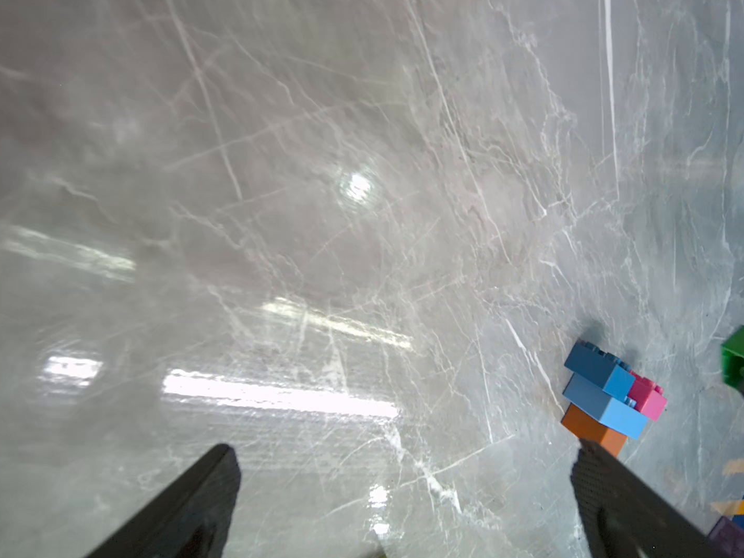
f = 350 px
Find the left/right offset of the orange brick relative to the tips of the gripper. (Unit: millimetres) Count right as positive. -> +131
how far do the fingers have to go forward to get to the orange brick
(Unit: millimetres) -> 124
